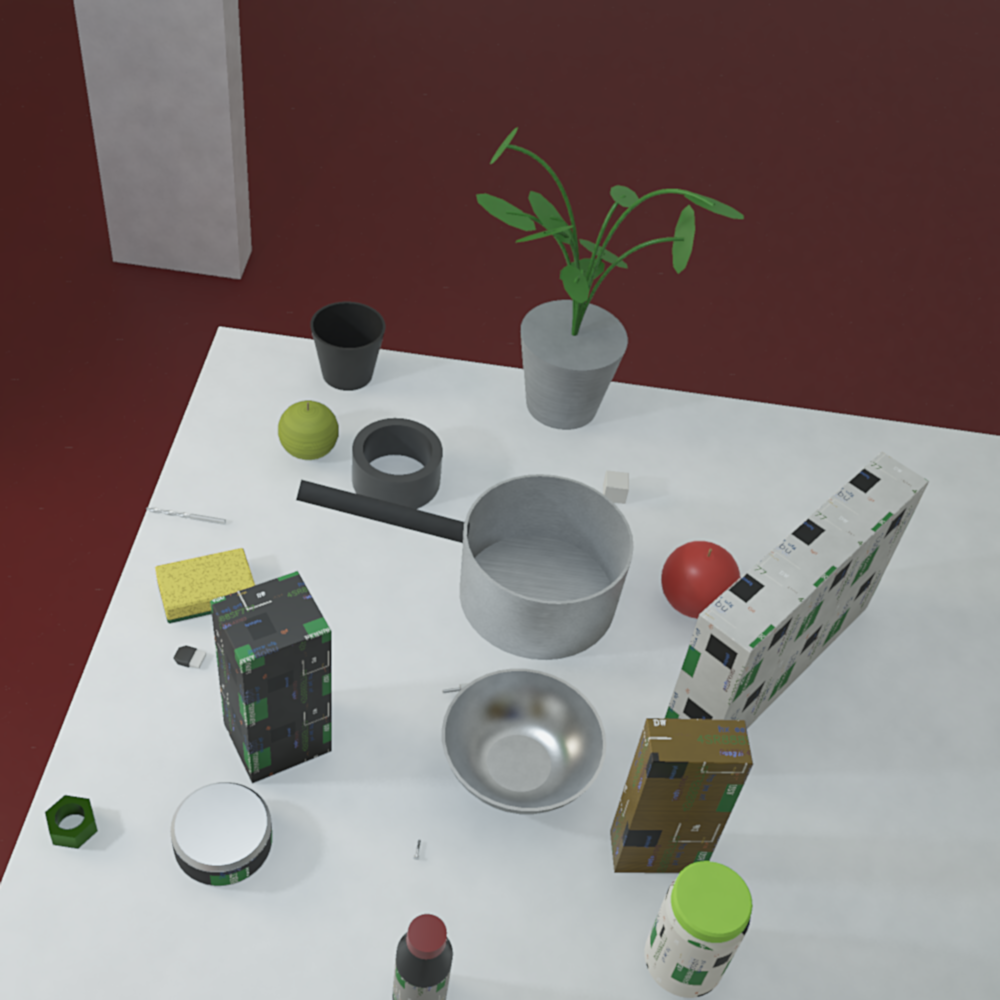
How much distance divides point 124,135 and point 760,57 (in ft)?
6.341

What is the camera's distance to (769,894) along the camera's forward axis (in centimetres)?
114.9

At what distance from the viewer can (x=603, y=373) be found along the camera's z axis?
145.4 cm

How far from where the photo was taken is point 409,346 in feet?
8.807

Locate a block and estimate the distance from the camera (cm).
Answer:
(616, 486), 143.6 cm

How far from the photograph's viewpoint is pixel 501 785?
1193mm

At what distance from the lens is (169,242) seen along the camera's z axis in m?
2.722

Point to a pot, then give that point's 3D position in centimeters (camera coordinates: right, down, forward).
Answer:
[525,556], at (2.7, 6.0, 138.3)

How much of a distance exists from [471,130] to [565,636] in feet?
7.433

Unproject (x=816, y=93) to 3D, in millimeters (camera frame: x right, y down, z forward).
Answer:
(871, -1118, 3561)

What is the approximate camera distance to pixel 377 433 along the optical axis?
56.51 inches

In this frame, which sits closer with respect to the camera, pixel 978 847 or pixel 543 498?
pixel 978 847

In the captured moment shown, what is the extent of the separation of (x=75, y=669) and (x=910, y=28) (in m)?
3.122

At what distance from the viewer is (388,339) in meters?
2.693

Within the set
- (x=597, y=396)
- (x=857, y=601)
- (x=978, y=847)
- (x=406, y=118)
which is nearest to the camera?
(x=978, y=847)

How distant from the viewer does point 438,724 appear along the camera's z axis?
1.235m

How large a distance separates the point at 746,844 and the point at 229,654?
498 millimetres

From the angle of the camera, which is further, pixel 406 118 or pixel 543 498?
pixel 406 118

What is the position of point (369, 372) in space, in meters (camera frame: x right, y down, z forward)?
(-0.154, -0.150, 1.527)
